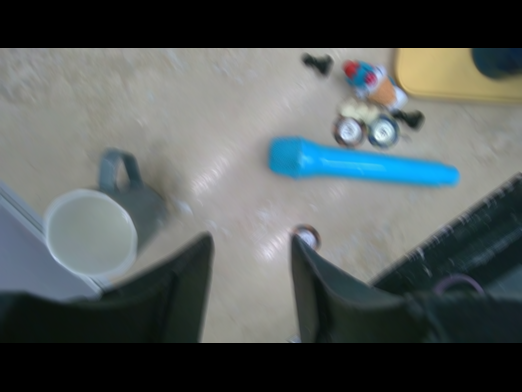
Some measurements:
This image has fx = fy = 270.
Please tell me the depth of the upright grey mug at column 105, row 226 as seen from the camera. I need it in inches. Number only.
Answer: 9.3
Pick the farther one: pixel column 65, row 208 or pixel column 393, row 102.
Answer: pixel column 393, row 102
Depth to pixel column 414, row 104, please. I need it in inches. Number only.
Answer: 12.9
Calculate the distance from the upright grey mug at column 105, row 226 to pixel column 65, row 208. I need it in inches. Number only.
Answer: 1.4
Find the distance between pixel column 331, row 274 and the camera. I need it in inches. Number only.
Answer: 3.6
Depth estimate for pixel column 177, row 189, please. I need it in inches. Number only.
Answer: 13.5
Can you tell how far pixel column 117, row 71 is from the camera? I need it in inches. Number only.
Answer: 12.2
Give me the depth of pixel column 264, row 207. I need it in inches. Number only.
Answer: 13.8
